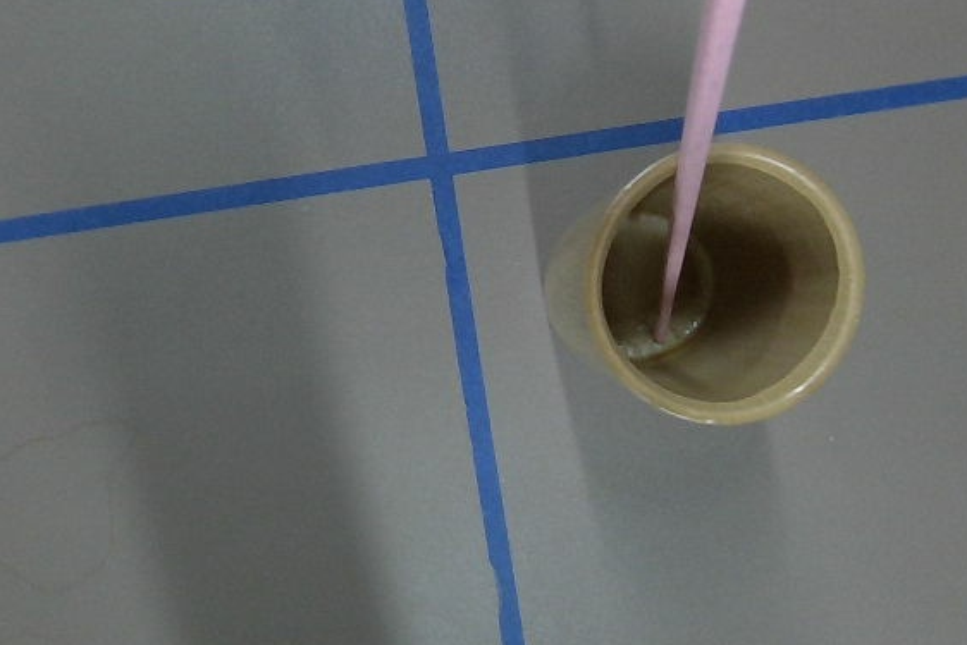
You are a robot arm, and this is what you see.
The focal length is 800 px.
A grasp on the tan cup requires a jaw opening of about 8.0cm.
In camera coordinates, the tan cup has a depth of 28.7cm.
